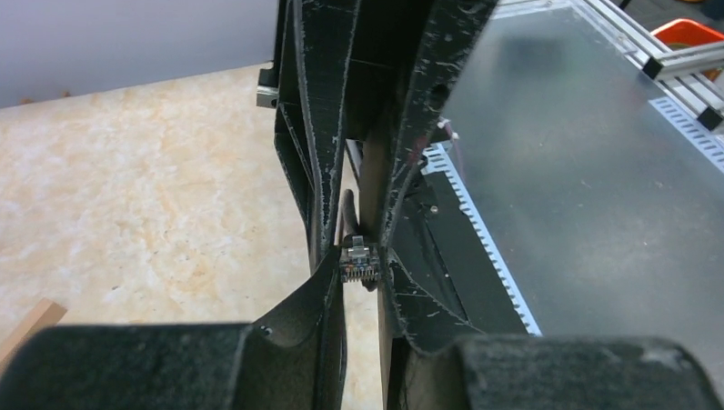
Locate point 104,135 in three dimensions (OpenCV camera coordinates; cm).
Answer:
(-38.8, -10.5, 58.7)

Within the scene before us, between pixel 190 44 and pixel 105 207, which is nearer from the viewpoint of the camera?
pixel 105 207

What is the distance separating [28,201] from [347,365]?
0.477 m

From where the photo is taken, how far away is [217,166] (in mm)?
547

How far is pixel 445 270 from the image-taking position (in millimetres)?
445

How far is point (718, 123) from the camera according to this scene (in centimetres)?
55.4

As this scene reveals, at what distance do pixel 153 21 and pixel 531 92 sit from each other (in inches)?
24.85

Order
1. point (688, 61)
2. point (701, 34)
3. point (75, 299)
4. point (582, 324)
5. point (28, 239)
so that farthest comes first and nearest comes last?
point (701, 34), point (688, 61), point (28, 239), point (75, 299), point (582, 324)

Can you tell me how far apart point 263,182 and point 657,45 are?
71.9 centimetres

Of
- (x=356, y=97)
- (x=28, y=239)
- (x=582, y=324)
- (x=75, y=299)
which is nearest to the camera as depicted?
(x=356, y=97)

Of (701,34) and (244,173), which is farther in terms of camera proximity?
(701,34)

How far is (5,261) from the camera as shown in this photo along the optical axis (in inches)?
18.29

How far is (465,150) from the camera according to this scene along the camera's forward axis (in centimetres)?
55.1

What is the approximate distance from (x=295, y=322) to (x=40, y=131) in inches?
28.23

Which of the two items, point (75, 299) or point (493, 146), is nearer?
point (75, 299)

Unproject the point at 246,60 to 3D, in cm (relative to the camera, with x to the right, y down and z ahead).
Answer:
(-22.1, -27.6, 74.8)

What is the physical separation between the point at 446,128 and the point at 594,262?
0.854 feet

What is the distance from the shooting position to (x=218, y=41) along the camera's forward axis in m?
0.706

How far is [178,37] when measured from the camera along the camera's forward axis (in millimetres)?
682

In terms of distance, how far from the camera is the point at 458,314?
41.4cm

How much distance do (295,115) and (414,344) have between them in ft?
0.414

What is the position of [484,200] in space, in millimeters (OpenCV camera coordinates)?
(156, -6, 501)

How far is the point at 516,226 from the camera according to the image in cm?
47.7
